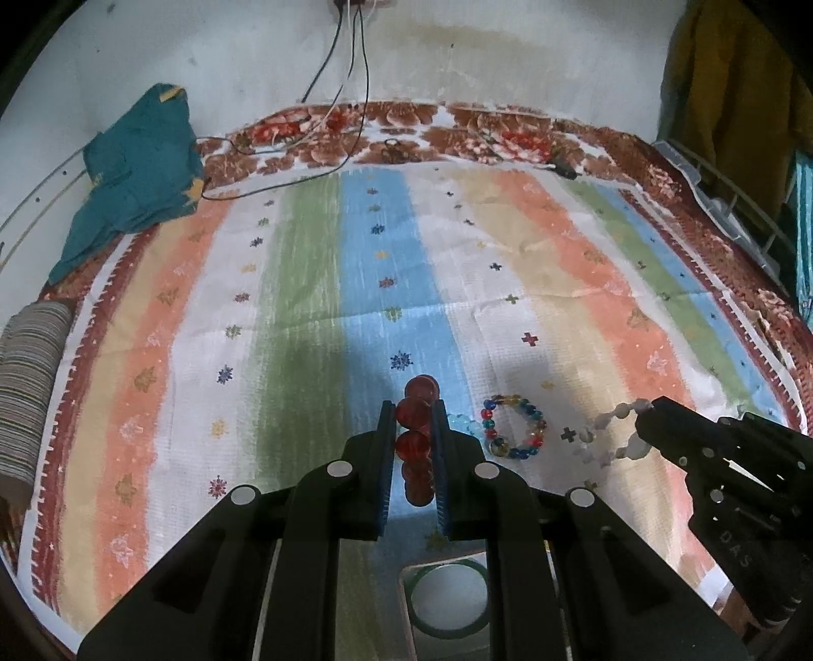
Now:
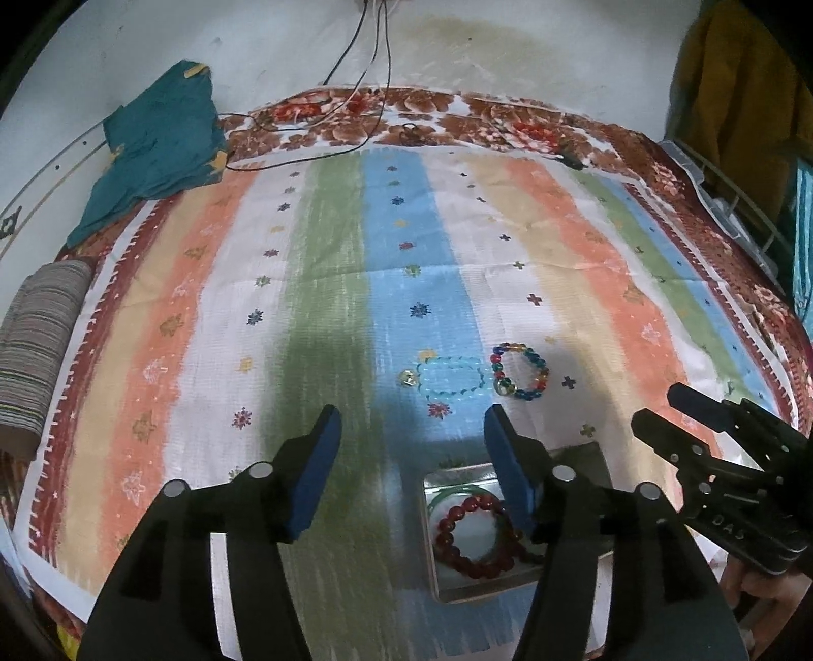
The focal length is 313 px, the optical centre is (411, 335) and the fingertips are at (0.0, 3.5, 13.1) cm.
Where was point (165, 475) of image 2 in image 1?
[149, 541]
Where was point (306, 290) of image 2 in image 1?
[277, 341]
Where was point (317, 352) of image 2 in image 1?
[290, 415]
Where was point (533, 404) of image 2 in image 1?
[529, 463]
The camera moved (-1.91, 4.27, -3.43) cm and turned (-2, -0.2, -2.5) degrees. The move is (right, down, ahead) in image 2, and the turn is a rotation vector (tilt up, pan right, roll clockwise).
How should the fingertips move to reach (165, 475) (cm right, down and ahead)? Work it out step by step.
Same point in image 1: (149, 541)
Lens distortion: too large to triangulate
Depth by eye ~ 20.5 cm
Right of the camera ~ -23.4 cm
Down from the camera ~ 13.3 cm
From the fingertips = (right, down, depth) - fingertips = (-23.4, 13.3, 20.5) - (0.0, 3.5, 13.1) = (-23.4, 9.8, 7.4) cm
Would closing now pinch that exact spot? no
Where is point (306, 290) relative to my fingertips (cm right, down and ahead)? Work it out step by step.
Same point in image 1: (277, 341)
Lens distortion: too large to triangulate
Depth by eye ~ 35.3 cm
Right of the camera ~ -12.5 cm
Down from the camera ~ -5.4 cm
From the fingertips = (right, down, depth) - fingertips = (-12.5, -5.4, 35.3) - (0.0, 3.5, 13.1) = (-12.5, -8.9, 22.2) cm
Would closing now pinch that exact spot? no
